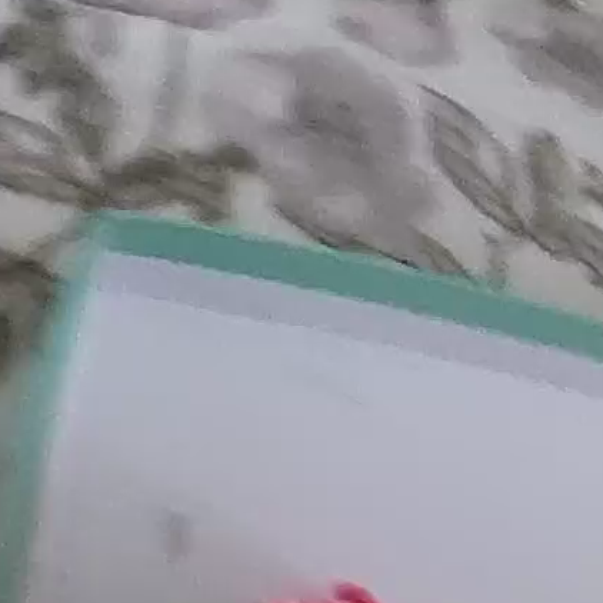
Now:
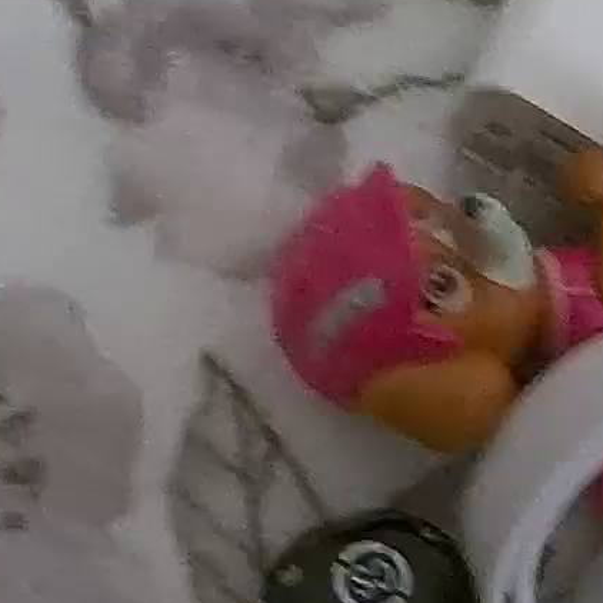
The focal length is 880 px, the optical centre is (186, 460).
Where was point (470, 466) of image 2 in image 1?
out of view
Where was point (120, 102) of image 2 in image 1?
out of view
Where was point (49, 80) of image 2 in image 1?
out of view
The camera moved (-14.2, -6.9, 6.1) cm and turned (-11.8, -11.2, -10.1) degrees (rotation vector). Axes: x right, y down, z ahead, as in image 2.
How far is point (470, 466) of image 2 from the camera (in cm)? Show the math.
In image 1: out of view, so can't triangulate
Depth ≈ 14.8 cm
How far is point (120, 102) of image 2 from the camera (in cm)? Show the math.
In image 1: out of view, so can't triangulate
Depth ≈ 15.9 cm
